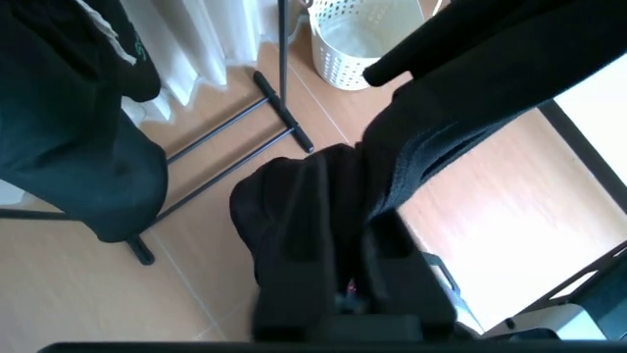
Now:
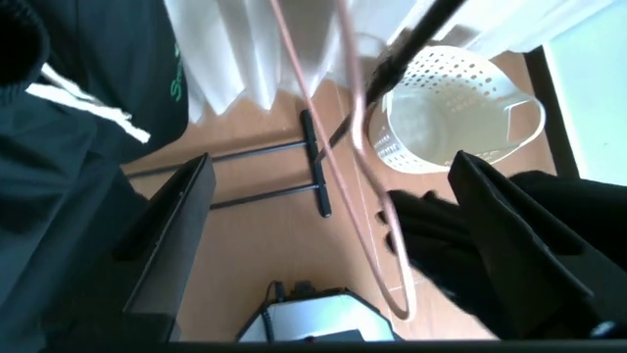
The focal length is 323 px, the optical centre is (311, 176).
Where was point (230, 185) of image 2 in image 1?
[218, 157]
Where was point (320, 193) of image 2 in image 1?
[297, 134]
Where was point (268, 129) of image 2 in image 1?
[232, 101]
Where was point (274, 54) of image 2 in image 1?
[208, 25]
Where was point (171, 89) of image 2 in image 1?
[136, 49]
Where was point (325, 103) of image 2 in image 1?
[270, 60]
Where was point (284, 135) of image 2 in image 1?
[247, 100]
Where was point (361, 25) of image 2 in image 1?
out of view
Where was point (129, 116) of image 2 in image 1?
[118, 40]
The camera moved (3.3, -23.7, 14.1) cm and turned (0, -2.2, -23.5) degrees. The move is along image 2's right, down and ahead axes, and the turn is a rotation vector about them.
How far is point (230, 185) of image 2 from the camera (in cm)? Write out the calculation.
Same point in image 1: (218, 157)
Lens distortion: small
Without the rotation = (218, 157) rotated by (0, 2.2, 23.5) degrees = (246, 125)
Parallax in y = 125 - 185 = -60 px
Pixels from centre = 125 - 176 = -51 px
Depth = (focal length * move down - pixels from centre * move ahead) / parallax = (323 * (-23.7) - (-51) * 14.1) / (-60) = (-7655.1 - (-719.1)) / (-60) = -6936 / (-60) = 115.6 cm
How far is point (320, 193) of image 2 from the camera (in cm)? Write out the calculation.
Same point in image 1: (297, 134)
Lens distortion: small
Without the rotation = (297, 134) rotated by (0, 2.2, 23.5) degrees = (327, 134)
Parallax in y = 134 - 193 = -59 px
Pixels from centre = 134 - 176 = -42 px
Depth = (focal length * move down - pixels from centre * move ahead) / parallax = (323 * (-23.7) - (-42) * 14.1) / (-59) = (-7655.1 - (-592.2)) / (-59) = -7062.9 / (-59) = 119.7 cm
